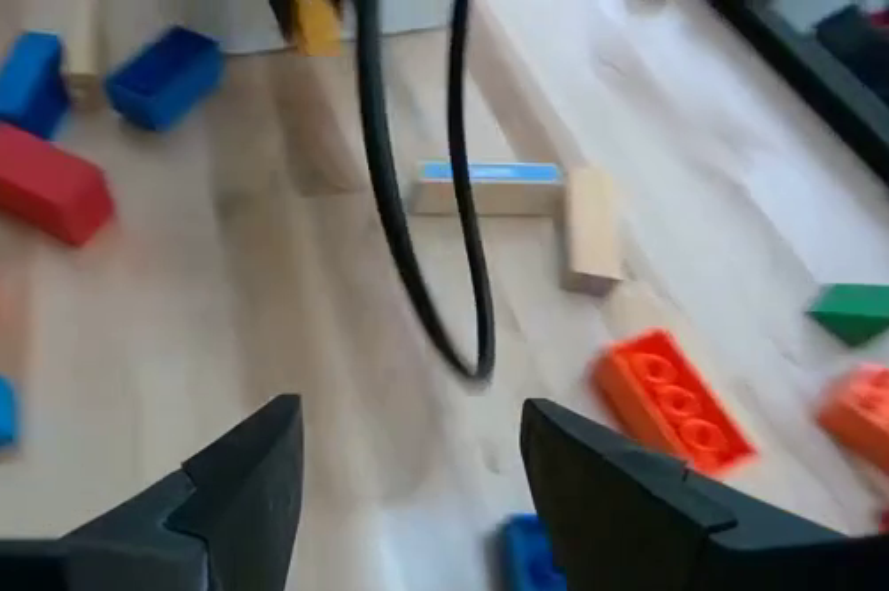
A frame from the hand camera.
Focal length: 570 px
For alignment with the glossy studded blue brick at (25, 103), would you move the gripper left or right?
left
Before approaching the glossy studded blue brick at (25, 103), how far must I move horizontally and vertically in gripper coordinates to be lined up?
left: 17.8 cm, up: 5.8 cm
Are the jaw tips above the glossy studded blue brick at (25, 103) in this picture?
no
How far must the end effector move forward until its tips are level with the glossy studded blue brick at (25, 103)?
20.2 cm
